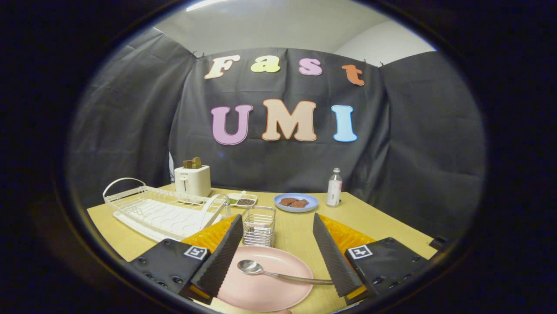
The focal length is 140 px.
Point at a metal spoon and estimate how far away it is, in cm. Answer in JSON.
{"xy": [248, 265], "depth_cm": 20.2}
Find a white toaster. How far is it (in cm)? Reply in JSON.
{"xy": [192, 179], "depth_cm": 47.0}
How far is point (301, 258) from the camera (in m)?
0.248
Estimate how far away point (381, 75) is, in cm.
91.0
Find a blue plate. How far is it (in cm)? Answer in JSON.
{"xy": [296, 195], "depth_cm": 73.4}
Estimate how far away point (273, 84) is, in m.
0.873
